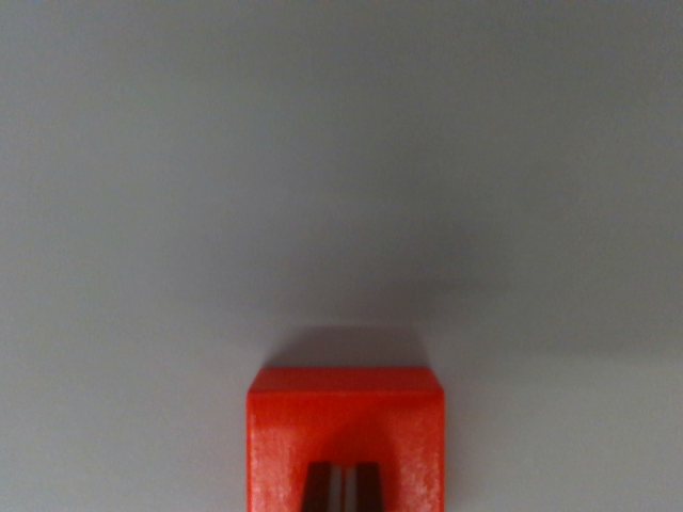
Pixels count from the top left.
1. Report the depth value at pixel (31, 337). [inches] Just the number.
6.3
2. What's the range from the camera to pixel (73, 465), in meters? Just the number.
0.162
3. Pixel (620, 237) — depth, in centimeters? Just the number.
15.9
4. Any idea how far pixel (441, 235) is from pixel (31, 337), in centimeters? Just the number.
10.2
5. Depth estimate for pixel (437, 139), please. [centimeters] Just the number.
15.7
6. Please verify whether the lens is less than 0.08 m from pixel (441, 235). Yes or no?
no
